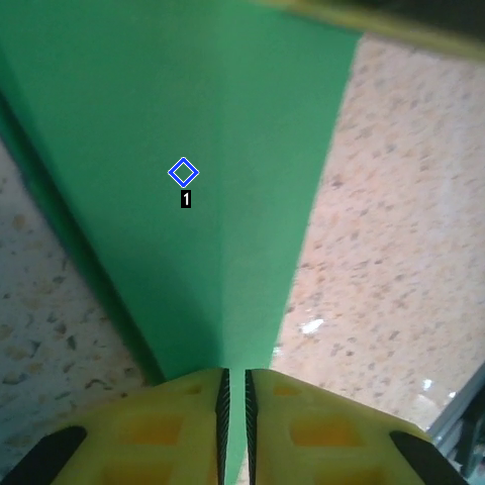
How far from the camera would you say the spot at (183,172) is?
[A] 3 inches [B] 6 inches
[A]

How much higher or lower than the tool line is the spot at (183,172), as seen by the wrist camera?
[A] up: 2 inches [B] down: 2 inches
[A]

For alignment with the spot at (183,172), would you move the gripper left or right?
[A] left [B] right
[A]

